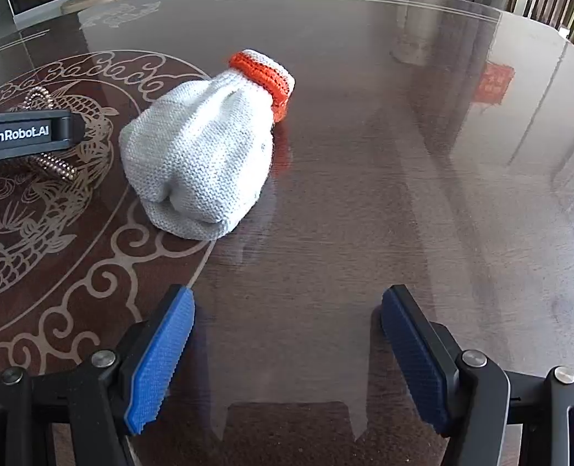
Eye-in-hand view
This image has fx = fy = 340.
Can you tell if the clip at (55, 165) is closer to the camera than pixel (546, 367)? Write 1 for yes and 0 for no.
0
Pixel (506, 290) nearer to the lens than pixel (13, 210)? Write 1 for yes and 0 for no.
1
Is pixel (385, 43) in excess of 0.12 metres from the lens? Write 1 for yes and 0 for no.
1
